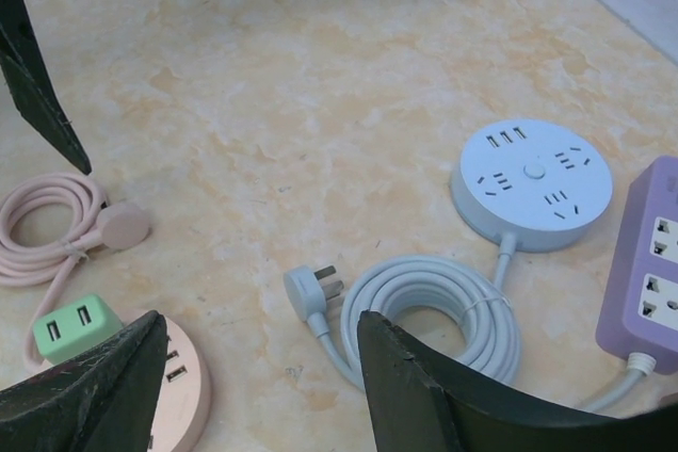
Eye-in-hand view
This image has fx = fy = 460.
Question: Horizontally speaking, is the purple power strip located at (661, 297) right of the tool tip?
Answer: Yes.

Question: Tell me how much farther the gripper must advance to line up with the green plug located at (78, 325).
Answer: Approximately 0.056 meters.

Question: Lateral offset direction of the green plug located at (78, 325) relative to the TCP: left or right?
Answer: Left.

